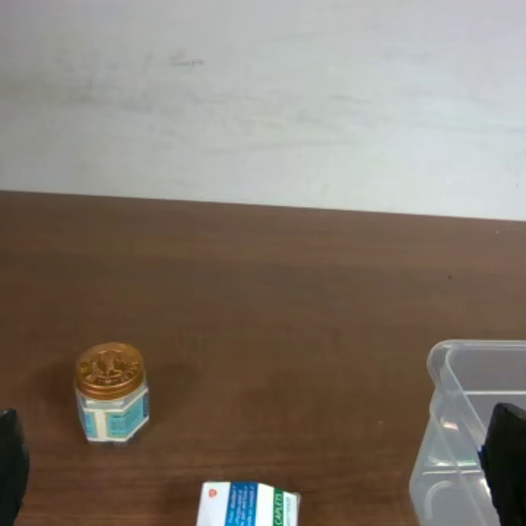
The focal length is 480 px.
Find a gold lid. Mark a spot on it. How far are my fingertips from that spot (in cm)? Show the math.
Where the fingertips would meet: at (256, 432), depth ≈ 9.5 cm
Gold lid: at (110, 366), depth ≈ 27.6 cm
Ahead = object depth - fingertip depth = 27.6 - 9.5 = 18.1 cm
Right of the fingertips ≈ -8.7 cm
Down from the fingertips ≈ 2.5 cm
Total distance = √(ahead² + right² + down²) = √(18.1² + (-8.7)² + 2.5²) = 20.2 cm
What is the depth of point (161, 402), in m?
0.324
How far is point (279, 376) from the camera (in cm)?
35.8
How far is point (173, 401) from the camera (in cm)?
32.6
